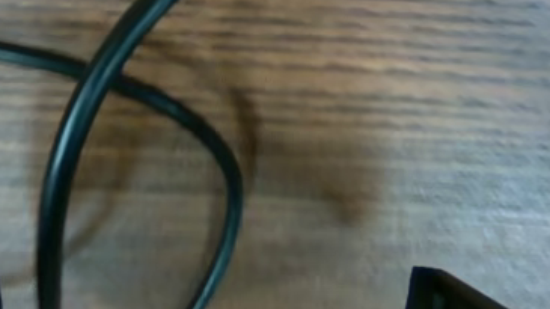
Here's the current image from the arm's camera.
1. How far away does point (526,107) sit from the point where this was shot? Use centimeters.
10.1 centimeters
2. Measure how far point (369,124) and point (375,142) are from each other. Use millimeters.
4 millimeters
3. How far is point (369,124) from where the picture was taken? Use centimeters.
10.0 centimeters
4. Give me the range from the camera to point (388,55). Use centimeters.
9.3 centimeters
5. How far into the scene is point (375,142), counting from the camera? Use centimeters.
10.2 centimeters
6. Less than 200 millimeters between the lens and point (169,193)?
yes
